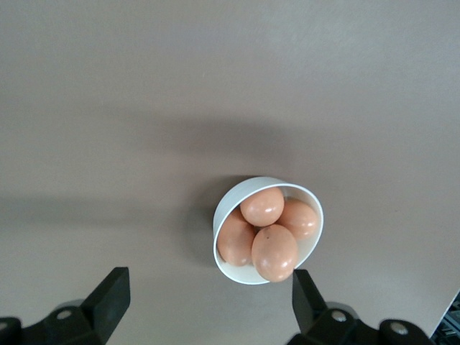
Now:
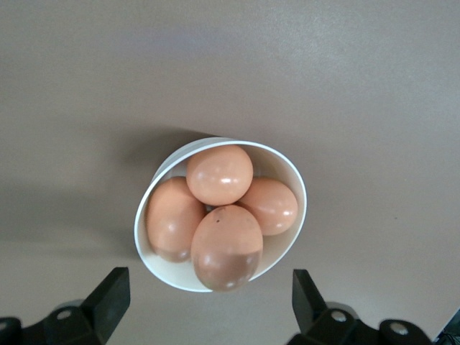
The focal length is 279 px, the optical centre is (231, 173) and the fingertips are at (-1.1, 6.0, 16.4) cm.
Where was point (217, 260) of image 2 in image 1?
[271, 262]
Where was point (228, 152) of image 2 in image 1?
[267, 191]
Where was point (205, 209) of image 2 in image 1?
[254, 228]
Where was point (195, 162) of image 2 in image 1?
[247, 201]
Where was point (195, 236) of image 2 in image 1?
[253, 248]
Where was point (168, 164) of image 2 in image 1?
[230, 206]
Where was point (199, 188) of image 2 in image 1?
[251, 217]
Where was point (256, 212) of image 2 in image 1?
[289, 227]
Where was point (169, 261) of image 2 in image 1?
[234, 266]
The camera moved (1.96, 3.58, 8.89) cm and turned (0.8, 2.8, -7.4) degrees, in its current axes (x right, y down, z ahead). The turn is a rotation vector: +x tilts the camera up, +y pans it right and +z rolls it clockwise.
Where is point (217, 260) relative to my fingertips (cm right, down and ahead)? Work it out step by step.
Same point in image 1: (271, 262)
Lens distortion: small
With the camera's turn undone = (271, 262) rotated by (-0.8, -2.8, 7.4) degrees = (245, 269)
Disparity in x = 245 - 217 = 28 px
Pixels from centre = 245 - 231 = 14 px
Depth = (focal length * move right - pixels from centre * move ahead) / disparity = (279 * 1.96 - 14 * 8.89) / 28 = (546.84 - 124.46) / 28 = 422.38 / 28 = 15.1 cm
Right of the camera = (x - centre x) * depth / focal length = (217 - 231) * 15.1 / 279 = -0.8 cm
Down from the camera = (y - centre y) * depth / focal length = (260 - 173) * 15.1 / 279 = 4.7 cm
From the fingertips = (right, down, depth) - fingertips = (-0.8, 4.7, 15.1) - (-1.1, 6.0, 16.4) = (0.3, -1.3, -1.3) cm
Between the fingers? maybe
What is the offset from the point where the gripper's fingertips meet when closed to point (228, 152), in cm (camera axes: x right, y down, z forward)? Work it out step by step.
Same point in image 1: (267, 191)
Lens distortion: small
With the camera's turn undone = (267, 191) rotated by (-0.8, -2.8, 7.4) degrees = (250, 198)
Disparity in y = 198 - 152 = 46 px
Pixels from centre = 198 - 173 = 25 px
Depth = (focal length * move down - pixels from centre * move ahead) / disparity = (279 * 3.58 - 25 * 8.89) / 46 = (998.82 - 222.25) / 46 = 776.57 / 46 = 16.9 cm
Right of the camera = (x - centre x) * depth / focal length = (228 - 231) * 16.9 / 279 = -0.2 cm
Down from the camera = (y - centre y) * depth / focal length = (152 - 173) * 16.9 / 279 = -1.3 cm
From the fingertips = (right, down, depth) - fingertips = (-0.2, -1.3, 16.9) - (-1.1, 6.0, 16.4) = (0.9, -7.3, 0.5) cm
Between the fingers? no
